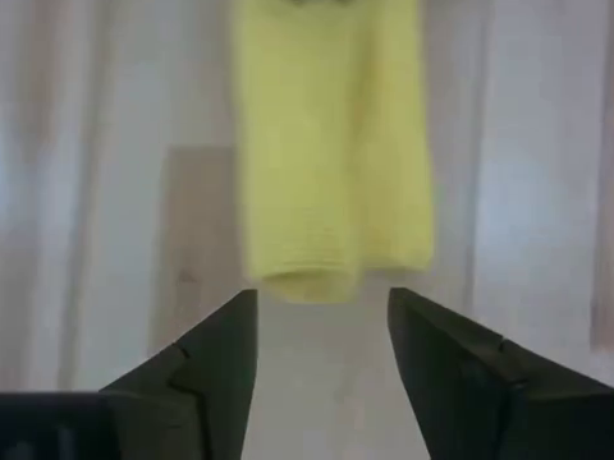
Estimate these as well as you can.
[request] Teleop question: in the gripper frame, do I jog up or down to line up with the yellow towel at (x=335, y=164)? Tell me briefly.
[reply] Move up.
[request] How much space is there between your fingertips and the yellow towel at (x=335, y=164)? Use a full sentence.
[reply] Measured from the fingertips, the yellow towel is 5.5 cm away.
